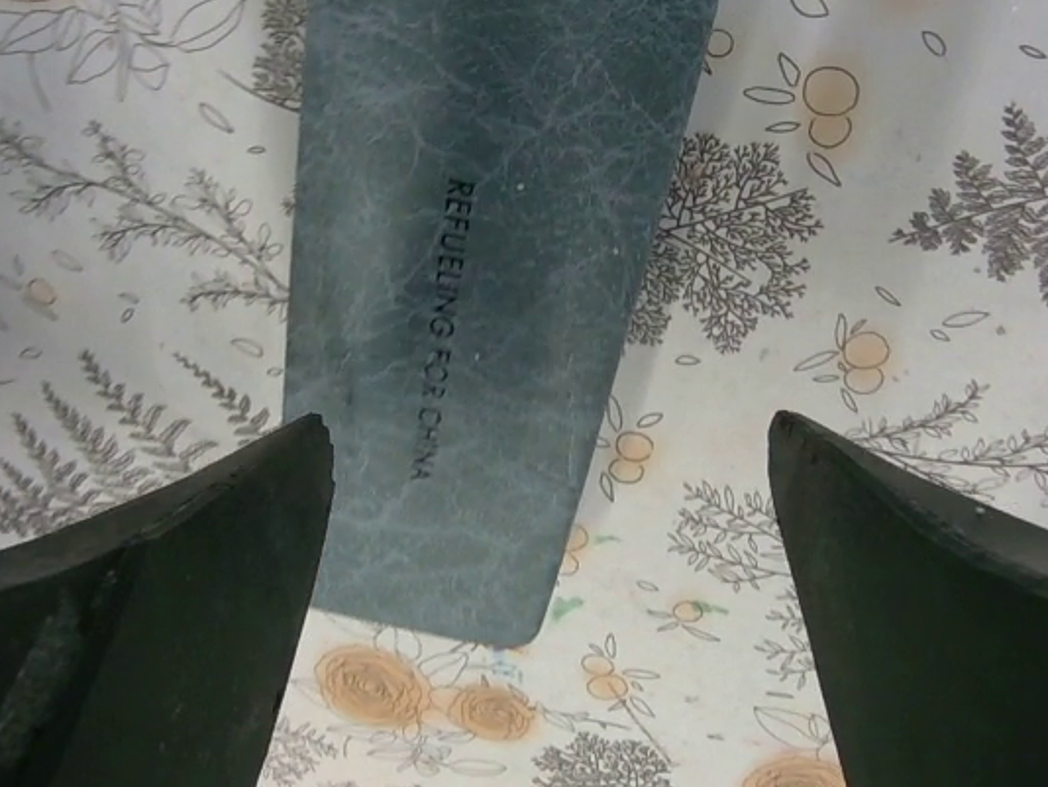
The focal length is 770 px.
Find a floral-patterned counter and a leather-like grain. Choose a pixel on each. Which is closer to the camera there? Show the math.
Floral-patterned counter: pixel (941, 154), depth: about 15.6 cm
Leather-like grain: pixel (489, 195), depth: about 13.4 cm
Comparison: 13.4 < 15.6
Answer: leather-like grain
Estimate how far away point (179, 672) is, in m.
0.089
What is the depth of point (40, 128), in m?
0.182
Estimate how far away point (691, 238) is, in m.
0.171
